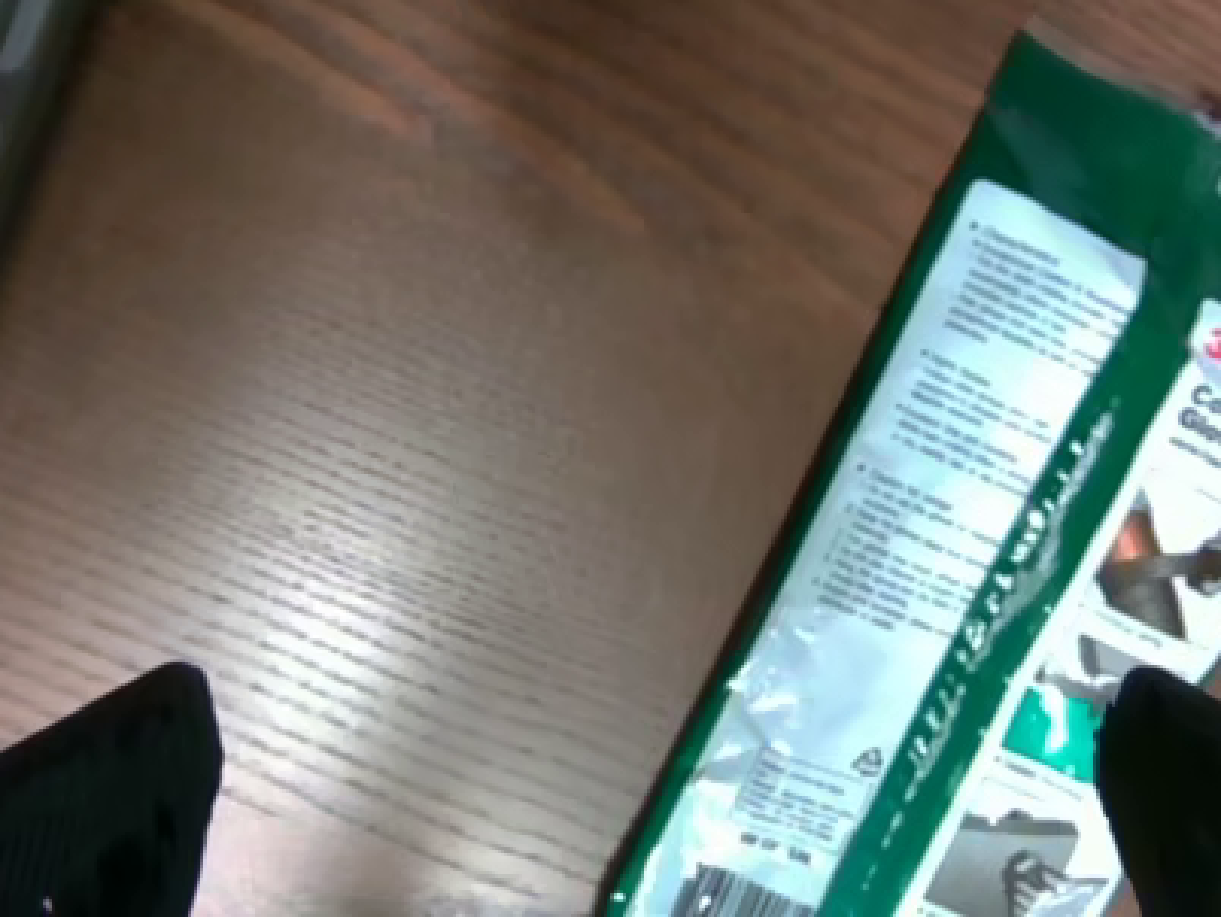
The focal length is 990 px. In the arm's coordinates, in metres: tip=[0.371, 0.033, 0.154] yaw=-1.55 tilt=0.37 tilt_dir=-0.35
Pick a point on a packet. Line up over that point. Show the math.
Packet: pixel (1152, 311)
Spot straight below the gripper: (560, 433)
Error right in the picture ~ 0.152 m
Error up in the picture ~ 0.034 m
Picture right, in the arm's axes = (cos(yaw), sin(yaw)) = (cos(-1.55), sin(-1.55)) = (0.021, -1.000)
Picture up, in the arm's axes = (-sin(yaw), cos(yaw)) = (1.000, 0.021)
Move = error right * picture right + error up * picture up = 0.152 * (0.021, -1.000) + 0.034 * (1.000, 0.021) = (0.037, -0.151) m
Goal = tip + move = (0.371, 0.033) + (0.037, -0.151) = (0.408, -0.118) m
Distance to move = sqrt(0.037**2 + (-0.151)**2) = 0.155 m
Lined up before the move (within 0.02 m)? 0.155 >= 0.02, so no
